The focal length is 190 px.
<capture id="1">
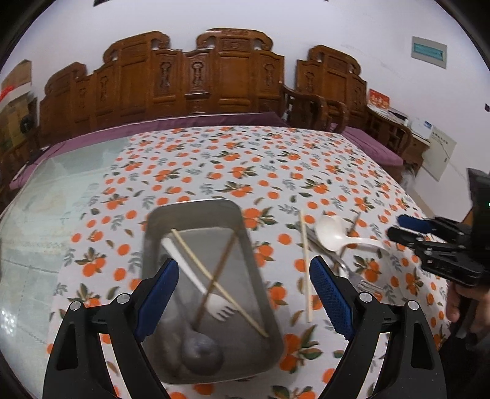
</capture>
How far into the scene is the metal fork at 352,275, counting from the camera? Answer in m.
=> about 0.225 m
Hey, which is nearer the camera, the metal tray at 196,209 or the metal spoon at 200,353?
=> the metal spoon
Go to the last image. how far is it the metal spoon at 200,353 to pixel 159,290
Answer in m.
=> about 0.129 m
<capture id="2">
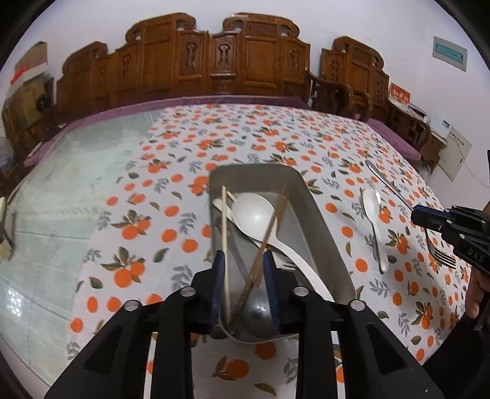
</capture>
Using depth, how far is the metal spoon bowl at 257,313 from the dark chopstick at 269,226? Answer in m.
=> about 0.102 m
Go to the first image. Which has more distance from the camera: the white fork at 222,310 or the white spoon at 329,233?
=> the white spoon
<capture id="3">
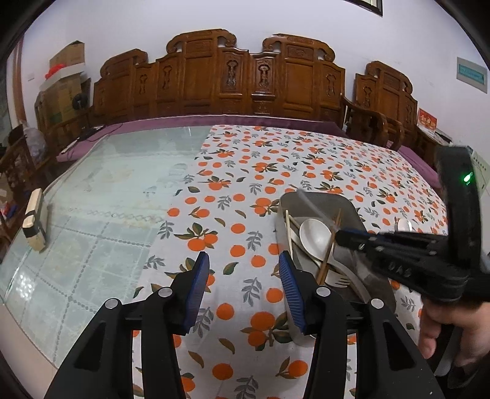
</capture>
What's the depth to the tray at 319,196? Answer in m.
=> about 0.282 m
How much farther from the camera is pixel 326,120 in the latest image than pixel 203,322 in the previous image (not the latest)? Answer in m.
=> 1.097 m
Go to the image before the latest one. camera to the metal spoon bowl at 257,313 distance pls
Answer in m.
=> about 0.162 m
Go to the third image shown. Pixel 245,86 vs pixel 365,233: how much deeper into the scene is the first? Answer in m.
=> about 0.933 m
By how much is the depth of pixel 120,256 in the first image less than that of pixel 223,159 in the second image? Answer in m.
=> 0.123 m
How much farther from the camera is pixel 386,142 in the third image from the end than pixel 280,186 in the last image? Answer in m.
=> 0.710 m
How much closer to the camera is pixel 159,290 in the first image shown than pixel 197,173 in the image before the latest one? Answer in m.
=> 0.232 m
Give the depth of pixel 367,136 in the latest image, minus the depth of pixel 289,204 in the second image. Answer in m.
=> 0.529 m
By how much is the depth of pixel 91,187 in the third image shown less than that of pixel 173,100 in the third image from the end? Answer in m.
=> 0.667 m
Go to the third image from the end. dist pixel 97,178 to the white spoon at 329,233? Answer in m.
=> about 0.520 m
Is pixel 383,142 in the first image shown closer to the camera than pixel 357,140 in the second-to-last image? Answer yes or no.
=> no
